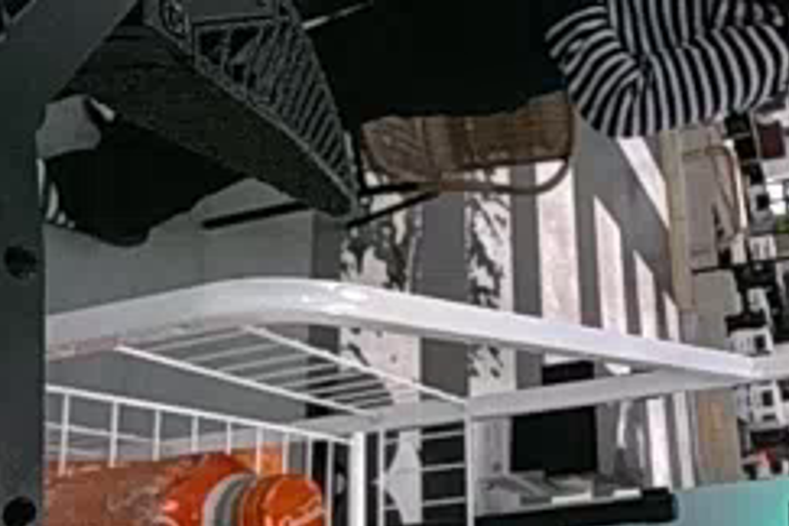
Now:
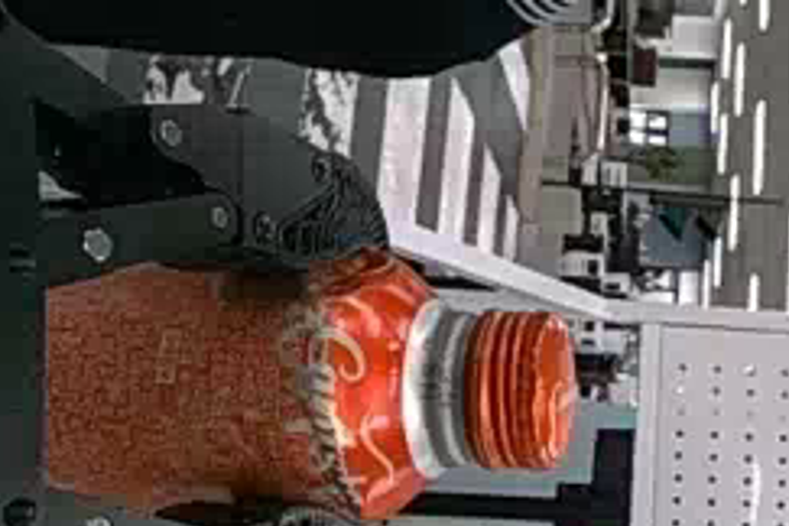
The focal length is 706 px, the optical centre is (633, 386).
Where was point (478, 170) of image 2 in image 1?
[631, 273]
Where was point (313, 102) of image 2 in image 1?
[475, 247]
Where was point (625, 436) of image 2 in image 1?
out of view
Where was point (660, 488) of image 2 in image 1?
out of view
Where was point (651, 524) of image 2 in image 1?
out of view
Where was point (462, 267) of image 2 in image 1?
[590, 351]
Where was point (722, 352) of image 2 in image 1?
out of view
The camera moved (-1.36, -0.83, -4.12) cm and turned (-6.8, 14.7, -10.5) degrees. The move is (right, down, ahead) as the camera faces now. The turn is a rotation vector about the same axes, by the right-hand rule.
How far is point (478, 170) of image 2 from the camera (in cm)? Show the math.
Match in image 1: (631, 273)
Lens distortion: small
Corrected for the turn = (631, 273) rotated by (6.8, -14.7, 10.5) degrees = (474, 164)
Disparity in y = 164 - 170 = -6 px, too small to triangulate
Depth ≈ 506.7 cm
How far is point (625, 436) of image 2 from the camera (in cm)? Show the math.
Match in image 1: out of view, so can't triangulate
Depth ≈ 151.6 cm
